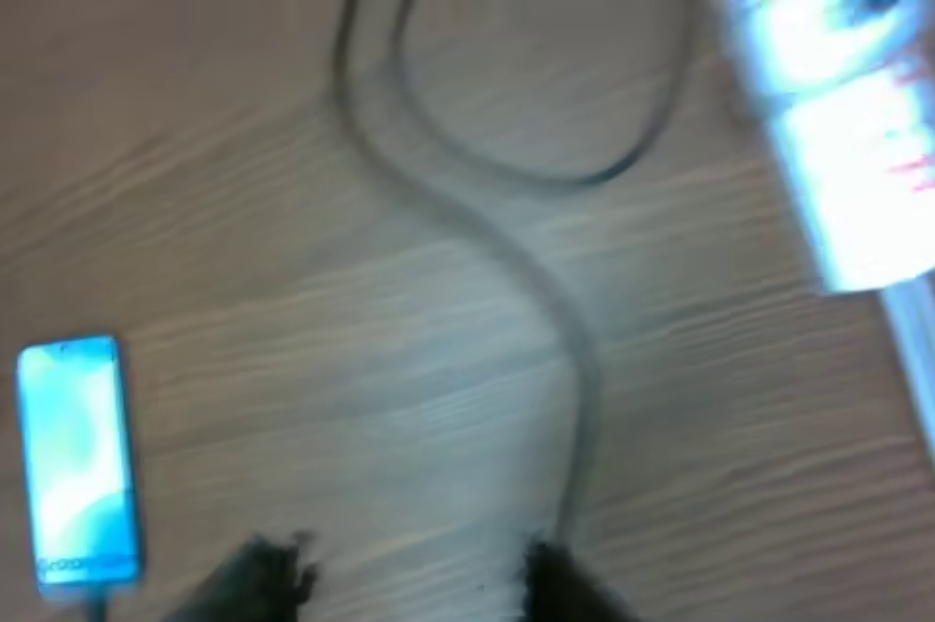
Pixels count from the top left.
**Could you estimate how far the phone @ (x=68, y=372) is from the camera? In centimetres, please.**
About 40.3 cm.

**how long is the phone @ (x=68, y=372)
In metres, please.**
About 0.162 m.

